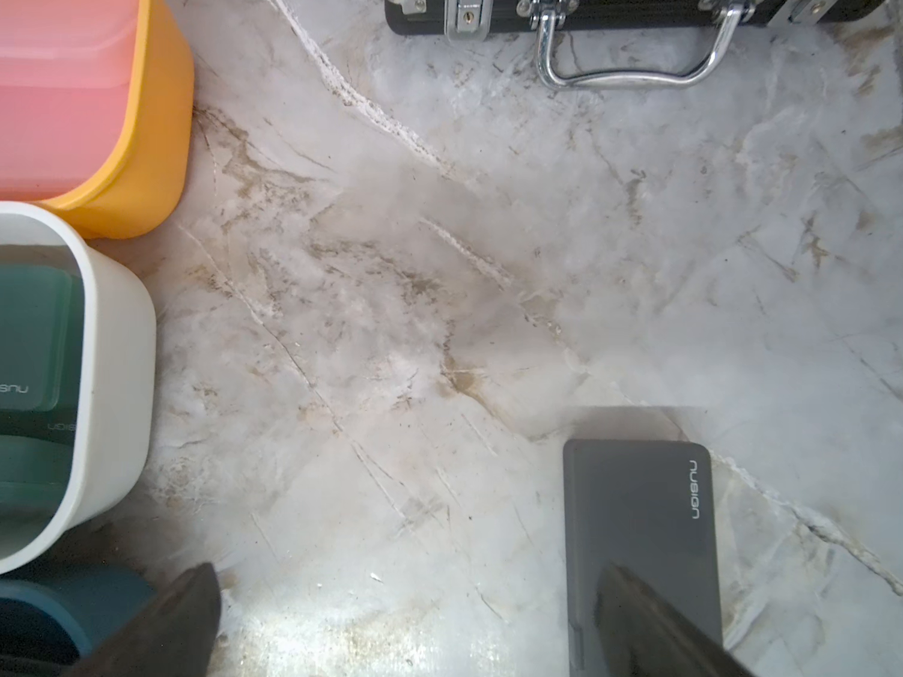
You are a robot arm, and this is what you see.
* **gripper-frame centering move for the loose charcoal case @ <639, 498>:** 4.7 inches to the right, 2.6 inches down.
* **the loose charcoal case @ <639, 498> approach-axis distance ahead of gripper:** 3.7 inches.
